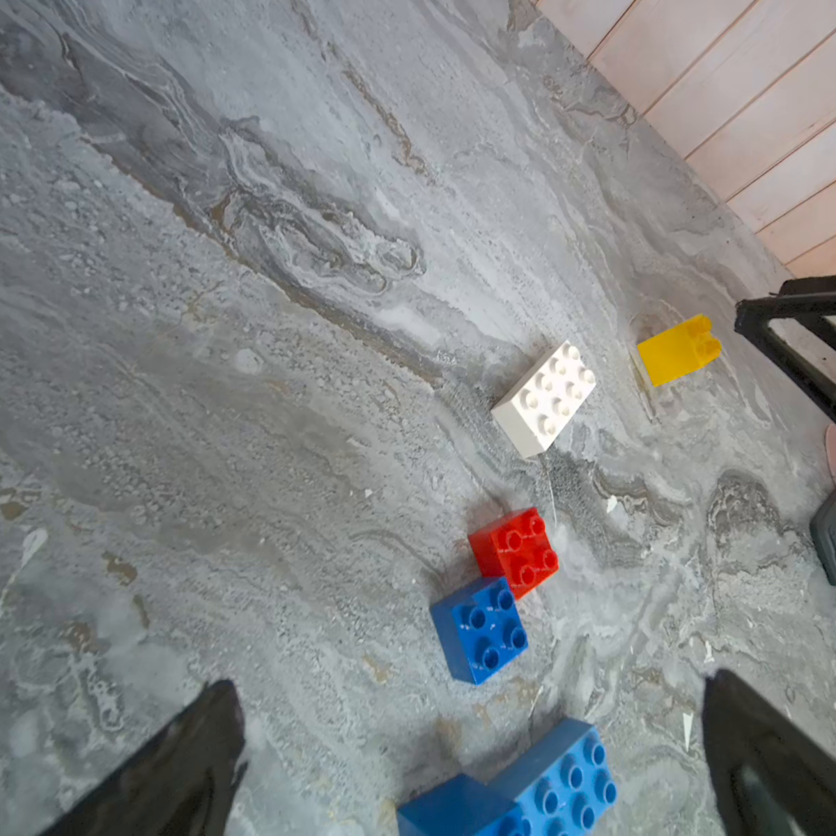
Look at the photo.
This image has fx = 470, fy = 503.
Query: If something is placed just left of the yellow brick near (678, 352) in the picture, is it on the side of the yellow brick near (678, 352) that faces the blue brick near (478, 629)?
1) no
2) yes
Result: 2) yes
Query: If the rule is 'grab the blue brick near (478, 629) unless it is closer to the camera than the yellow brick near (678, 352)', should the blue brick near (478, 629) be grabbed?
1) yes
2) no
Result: 2) no
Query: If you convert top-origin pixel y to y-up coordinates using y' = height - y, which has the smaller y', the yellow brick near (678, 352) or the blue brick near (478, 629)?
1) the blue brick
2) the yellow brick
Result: 1) the blue brick
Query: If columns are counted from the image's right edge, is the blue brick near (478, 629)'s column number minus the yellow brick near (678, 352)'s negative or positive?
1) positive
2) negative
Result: 1) positive
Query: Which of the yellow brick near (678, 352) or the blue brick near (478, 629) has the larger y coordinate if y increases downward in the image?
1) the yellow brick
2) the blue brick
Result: 2) the blue brick
